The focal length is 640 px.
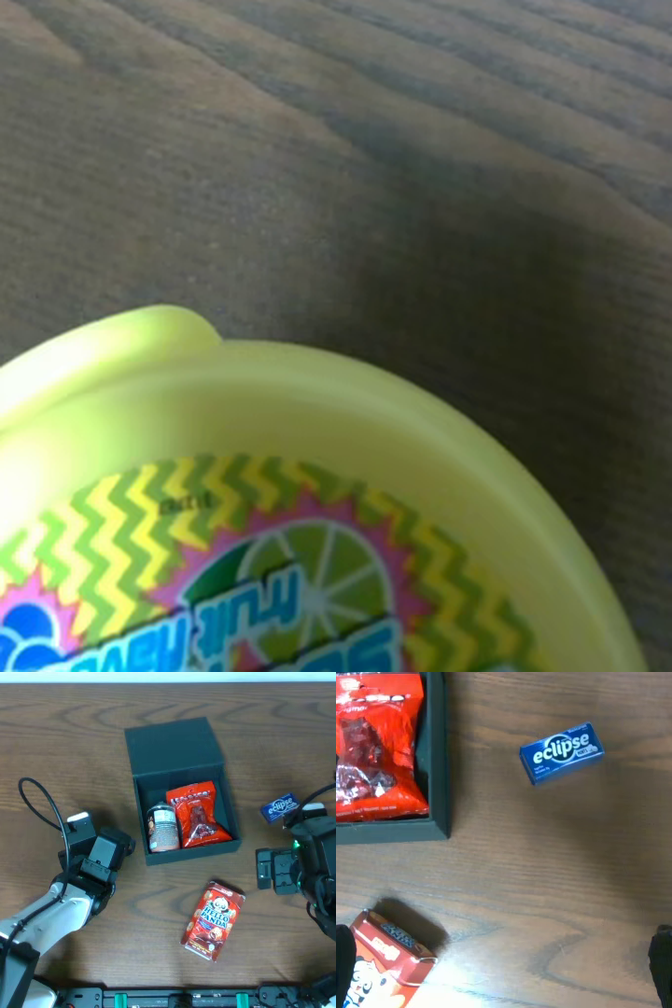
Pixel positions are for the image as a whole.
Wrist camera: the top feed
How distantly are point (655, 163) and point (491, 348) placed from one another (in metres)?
0.064

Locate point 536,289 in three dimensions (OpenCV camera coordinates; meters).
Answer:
(0.043, -0.010, 0.150)

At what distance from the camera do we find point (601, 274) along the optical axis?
0.153 metres

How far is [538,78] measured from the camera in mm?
170

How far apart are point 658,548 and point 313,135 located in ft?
0.375

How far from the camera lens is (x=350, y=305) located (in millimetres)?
144

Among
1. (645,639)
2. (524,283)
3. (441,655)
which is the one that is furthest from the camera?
(524,283)

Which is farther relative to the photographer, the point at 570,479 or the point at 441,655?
the point at 570,479

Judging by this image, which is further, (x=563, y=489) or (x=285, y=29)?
(x=285, y=29)

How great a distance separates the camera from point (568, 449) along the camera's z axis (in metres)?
0.139

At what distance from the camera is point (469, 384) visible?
0.462ft

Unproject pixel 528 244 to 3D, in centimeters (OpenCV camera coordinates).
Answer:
(4.2, -2.1, 15.3)

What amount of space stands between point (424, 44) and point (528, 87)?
0.093 ft

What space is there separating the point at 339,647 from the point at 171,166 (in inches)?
4.84

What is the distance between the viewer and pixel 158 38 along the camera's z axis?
0.533 ft

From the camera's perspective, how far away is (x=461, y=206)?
0.508ft

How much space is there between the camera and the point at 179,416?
0.193 feet
